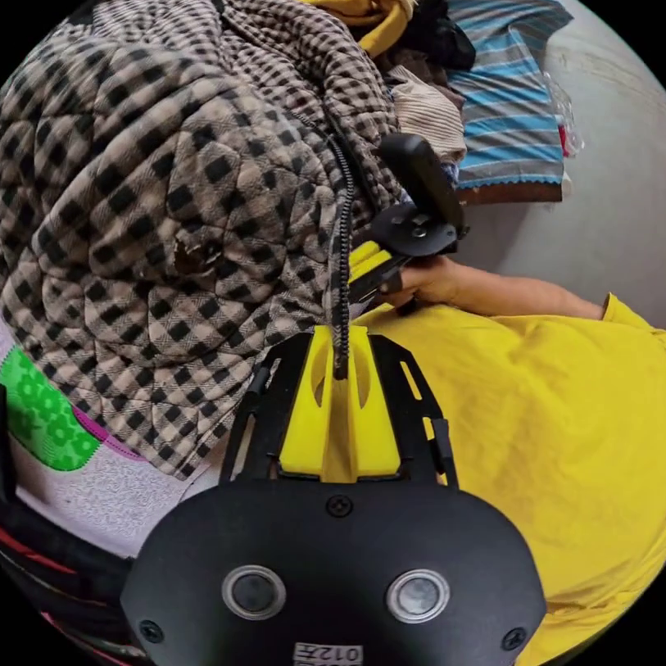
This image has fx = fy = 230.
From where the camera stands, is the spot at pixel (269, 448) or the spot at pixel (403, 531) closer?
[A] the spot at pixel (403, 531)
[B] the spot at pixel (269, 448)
[A] the spot at pixel (403, 531)
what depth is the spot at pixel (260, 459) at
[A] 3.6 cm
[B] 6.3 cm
[B] 6.3 cm
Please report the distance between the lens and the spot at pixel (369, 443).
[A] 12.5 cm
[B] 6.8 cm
[B] 6.8 cm
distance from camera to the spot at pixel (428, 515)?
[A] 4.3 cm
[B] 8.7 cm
[A] 4.3 cm
